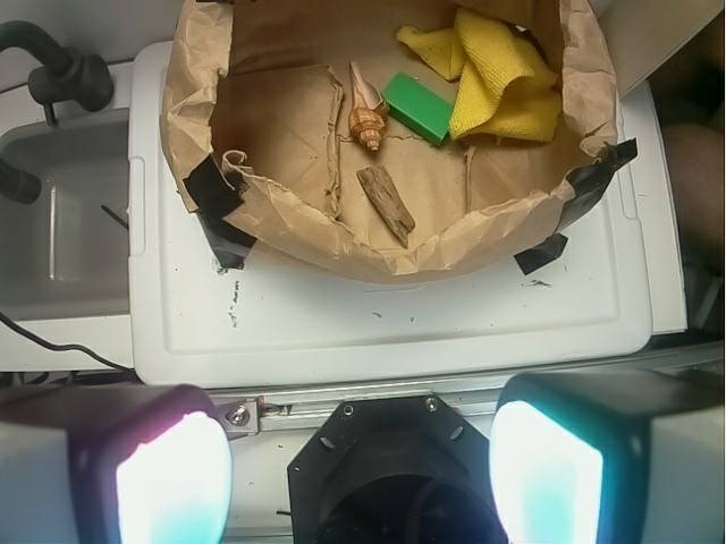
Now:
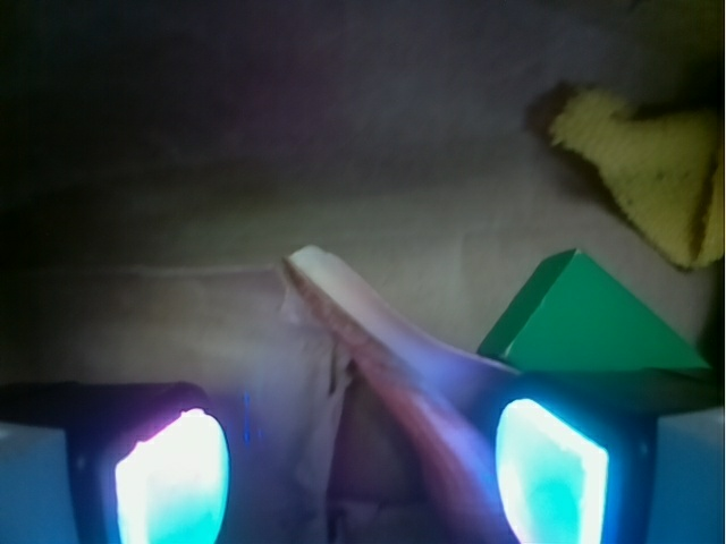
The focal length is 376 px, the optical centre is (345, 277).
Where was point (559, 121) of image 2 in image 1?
[398, 34]
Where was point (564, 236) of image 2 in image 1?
[407, 71]
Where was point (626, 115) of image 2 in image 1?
[419, 32]
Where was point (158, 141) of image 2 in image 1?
[297, 41]
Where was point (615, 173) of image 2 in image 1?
[416, 49]
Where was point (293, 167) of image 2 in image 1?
[329, 50]
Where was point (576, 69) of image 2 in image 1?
[403, 21]
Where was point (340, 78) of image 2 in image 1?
[341, 26]
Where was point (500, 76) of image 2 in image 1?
[382, 24]
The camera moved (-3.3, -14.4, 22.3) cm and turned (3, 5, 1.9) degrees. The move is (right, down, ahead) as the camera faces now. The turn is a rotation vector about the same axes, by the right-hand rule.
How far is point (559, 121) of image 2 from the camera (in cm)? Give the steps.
In image 1: (398, 34)
Lens distortion: too large to triangulate
Depth ≈ 7.5 cm
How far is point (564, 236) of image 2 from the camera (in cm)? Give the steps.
In image 1: (407, 71)
Lens distortion: small
With the camera's turn undone = (407, 71) rotated by (-3, -5, -1.9) degrees = (366, 96)
Shift in x = 366 - 564 = -198 px
Pixels from centre = 366 - 345 = 21 px
Depth = (focal length × move right - pixels from centre × move ahead) / shift = (376 × (-3.3) - 21 × 22.3) / (-198) = (-1240.8 - 468.3) / (-198) = -1709.1 / (-198) = 8.6 cm
